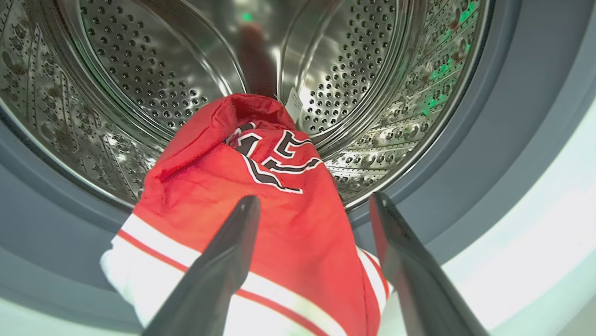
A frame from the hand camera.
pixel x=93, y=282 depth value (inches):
5.5
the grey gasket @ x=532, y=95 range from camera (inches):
5.0
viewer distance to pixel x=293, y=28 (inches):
14.2
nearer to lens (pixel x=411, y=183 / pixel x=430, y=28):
pixel x=411, y=183
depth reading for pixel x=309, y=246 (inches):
5.3
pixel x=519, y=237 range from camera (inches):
6.7
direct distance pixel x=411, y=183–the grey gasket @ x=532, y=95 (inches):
3.4
